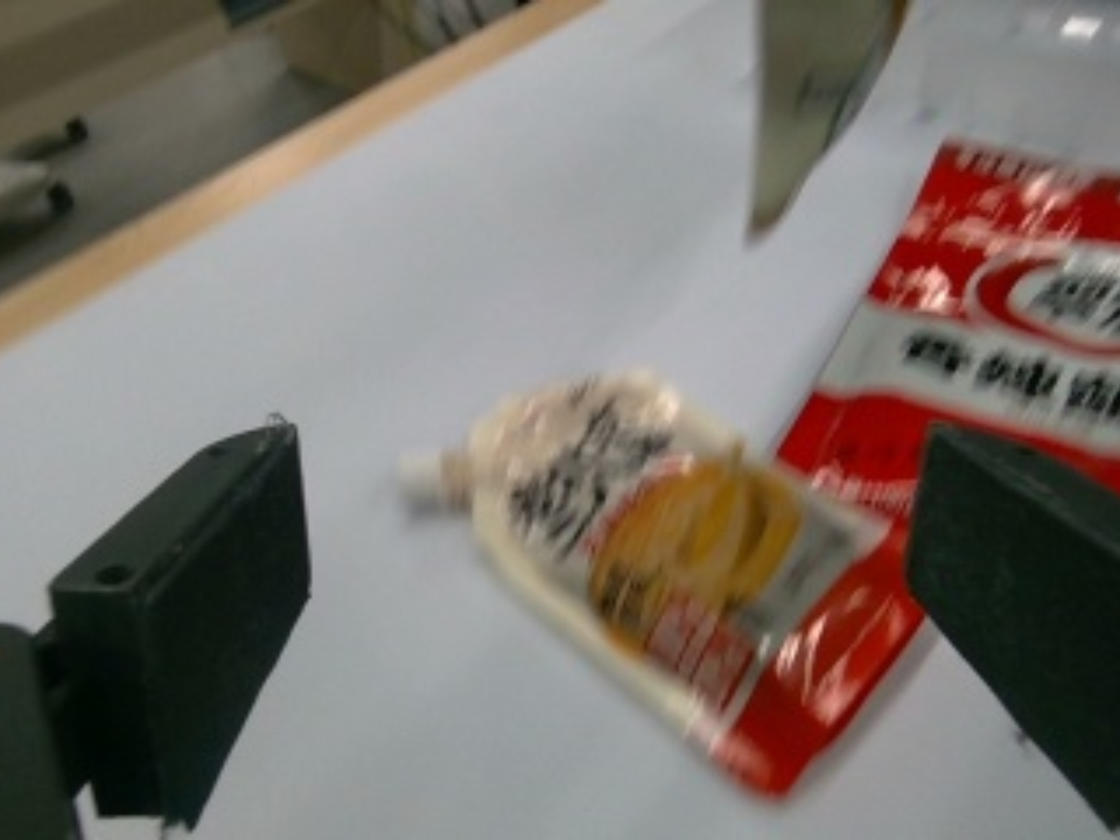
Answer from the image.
Depth to the packet located at (666, 544), please. Answer: 23.8 centimetres.
Determine the physical width of the packet located at (666, 544). Answer: 9.1 centimetres.
